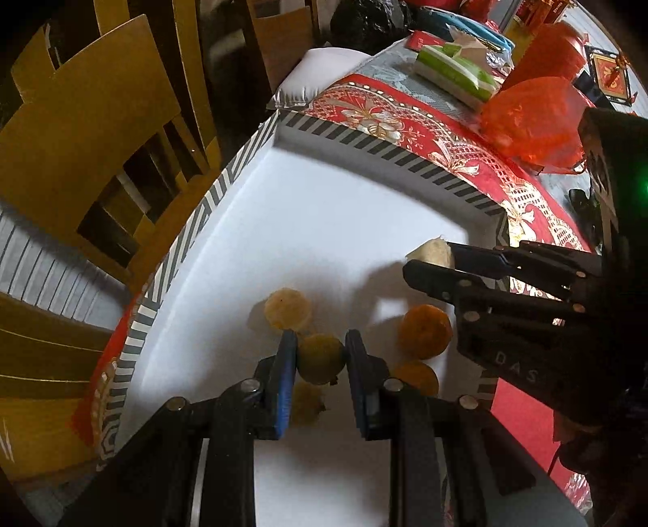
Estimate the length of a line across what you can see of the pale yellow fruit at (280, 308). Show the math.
Physical size ≈ 2.8 cm
Edges: (263, 307), (311, 311)
Apparent size = √((311 − 263)² + (311 − 307)²) = 48 px
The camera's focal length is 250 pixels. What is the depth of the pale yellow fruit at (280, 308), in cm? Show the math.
Distance from the camera = focal length × physical size ÷ apparent size = 250 × 2.8 ÷ 48 = 14.6 cm
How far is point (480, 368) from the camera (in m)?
0.145
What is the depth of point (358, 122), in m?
0.236
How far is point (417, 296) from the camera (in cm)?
17.5
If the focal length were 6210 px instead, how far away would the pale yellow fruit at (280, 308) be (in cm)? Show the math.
Distance from the camera = focal length × physical size ÷ apparent size = 6210 × 2.8 ÷ 48 = 362.2 cm
